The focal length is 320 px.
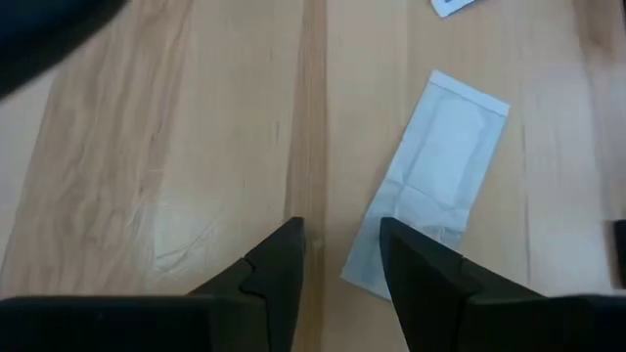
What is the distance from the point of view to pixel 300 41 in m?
0.125

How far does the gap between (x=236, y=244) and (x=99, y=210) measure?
4.8cm

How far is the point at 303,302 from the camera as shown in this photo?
108 millimetres

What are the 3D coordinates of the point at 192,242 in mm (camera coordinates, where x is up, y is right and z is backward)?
(-21, -42, -108)

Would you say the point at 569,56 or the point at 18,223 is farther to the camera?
the point at 569,56

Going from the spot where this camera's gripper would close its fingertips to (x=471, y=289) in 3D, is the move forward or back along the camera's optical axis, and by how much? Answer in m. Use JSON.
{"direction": "back", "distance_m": 0.049}

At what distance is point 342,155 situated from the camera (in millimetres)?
117

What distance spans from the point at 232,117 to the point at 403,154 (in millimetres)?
65

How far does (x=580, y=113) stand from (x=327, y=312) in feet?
0.429

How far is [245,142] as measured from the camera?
116mm

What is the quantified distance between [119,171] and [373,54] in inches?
4.10

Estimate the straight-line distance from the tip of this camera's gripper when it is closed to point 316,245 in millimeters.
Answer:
11

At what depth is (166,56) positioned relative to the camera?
0.120m

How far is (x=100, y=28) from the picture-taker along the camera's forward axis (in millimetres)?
121

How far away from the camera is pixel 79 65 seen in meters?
0.117

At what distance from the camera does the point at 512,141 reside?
4.93 inches

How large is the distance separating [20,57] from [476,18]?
180 millimetres

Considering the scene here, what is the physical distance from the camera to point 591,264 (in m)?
0.118

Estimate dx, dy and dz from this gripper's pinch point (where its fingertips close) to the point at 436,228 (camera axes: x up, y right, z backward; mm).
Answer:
(1, 34, -6)

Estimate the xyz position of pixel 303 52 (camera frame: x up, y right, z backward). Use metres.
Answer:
(0.050, -0.005, -0.124)

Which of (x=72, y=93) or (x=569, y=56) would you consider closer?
(x=72, y=93)

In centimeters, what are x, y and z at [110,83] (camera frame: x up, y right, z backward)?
(3.5, -7.6, -11.6)

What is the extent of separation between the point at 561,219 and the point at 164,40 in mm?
168

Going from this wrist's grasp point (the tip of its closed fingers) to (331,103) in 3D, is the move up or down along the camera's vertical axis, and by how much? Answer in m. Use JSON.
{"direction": "up", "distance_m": 0.048}
